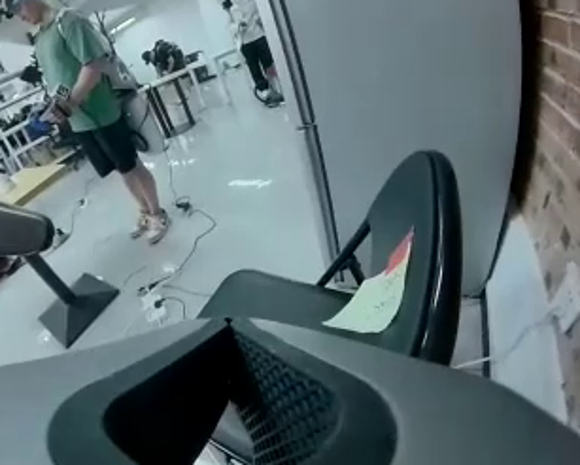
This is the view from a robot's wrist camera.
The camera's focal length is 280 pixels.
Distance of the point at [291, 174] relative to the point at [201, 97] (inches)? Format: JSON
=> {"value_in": 97.6}
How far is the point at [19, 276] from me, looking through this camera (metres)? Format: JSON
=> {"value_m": 1.559}
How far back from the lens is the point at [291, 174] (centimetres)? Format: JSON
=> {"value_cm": 186.7}
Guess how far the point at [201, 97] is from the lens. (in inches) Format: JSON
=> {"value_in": 136.6}
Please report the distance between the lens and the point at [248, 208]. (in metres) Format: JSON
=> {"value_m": 1.687}
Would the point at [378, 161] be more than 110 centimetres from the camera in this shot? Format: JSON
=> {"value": false}
